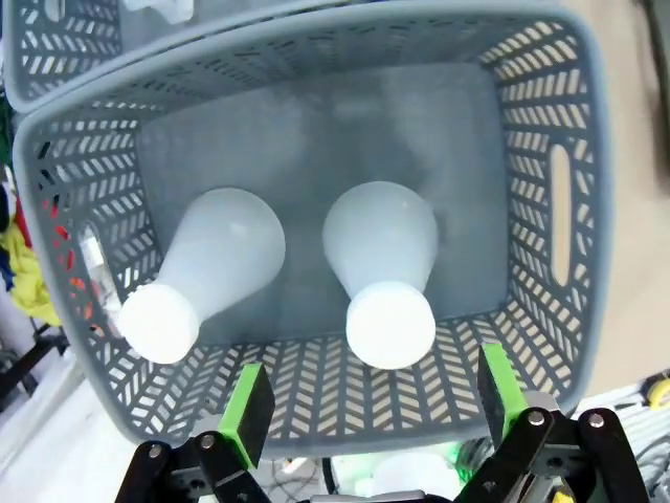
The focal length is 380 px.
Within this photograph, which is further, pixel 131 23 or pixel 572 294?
pixel 131 23

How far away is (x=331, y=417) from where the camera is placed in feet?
0.745

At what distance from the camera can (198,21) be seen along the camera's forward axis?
23.0 cm

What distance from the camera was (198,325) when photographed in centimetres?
17.5

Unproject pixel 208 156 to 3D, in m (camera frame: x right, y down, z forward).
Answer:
(-0.098, -0.076, 0.270)

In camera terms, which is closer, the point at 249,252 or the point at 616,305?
the point at 249,252

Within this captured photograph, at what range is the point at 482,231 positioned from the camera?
0.280 metres

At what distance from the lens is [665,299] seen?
0.981 ft

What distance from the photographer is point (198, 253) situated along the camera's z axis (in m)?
0.199

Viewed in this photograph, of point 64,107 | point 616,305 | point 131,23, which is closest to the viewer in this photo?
point 64,107

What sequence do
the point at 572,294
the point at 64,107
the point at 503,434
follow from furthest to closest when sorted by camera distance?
the point at 572,294
the point at 64,107
the point at 503,434

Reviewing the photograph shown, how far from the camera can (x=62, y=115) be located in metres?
0.158

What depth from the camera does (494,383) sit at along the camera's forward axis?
10.8cm

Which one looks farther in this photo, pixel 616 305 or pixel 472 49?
pixel 616 305

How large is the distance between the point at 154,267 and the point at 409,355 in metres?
0.221

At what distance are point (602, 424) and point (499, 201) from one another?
0.731ft

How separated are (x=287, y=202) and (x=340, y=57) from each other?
0.117 m

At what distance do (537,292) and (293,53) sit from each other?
0.217m

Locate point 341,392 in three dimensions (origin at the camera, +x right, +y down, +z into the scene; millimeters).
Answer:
(2, 92, 248)

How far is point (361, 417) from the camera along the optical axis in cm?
22.3

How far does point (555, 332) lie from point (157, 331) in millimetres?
231

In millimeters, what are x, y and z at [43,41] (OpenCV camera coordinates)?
(-184, -135, 156)

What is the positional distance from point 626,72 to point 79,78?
0.391m
